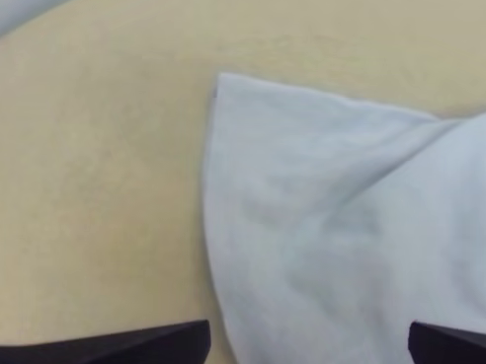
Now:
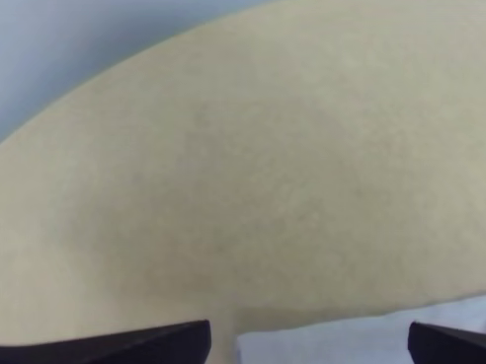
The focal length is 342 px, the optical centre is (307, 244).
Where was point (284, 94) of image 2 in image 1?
out of view
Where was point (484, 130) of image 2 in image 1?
[424, 33]
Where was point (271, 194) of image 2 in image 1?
[261, 30]
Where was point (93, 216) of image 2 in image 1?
[143, 29]
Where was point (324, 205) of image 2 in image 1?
[294, 40]
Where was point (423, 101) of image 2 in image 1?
[377, 8]
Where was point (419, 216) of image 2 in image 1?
[360, 59]
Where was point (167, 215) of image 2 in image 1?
[193, 31]
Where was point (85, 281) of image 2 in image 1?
[126, 59]
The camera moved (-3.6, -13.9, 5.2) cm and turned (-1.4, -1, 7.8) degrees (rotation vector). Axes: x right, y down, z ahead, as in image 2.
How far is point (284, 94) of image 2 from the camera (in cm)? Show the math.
In image 1: out of view, so can't triangulate
Depth by eye ≈ 18.1 cm
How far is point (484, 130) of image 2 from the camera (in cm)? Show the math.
In image 1: (424, 33)
Lens distortion: too large to triangulate
Depth by eye ≈ 20.2 cm
